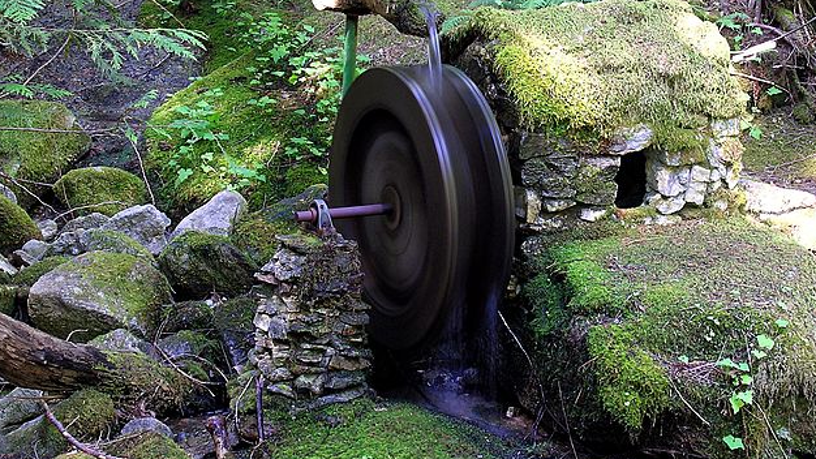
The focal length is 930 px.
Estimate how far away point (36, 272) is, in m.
4.97
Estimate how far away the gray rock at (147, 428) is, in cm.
377.9
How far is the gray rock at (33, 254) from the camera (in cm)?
554.7
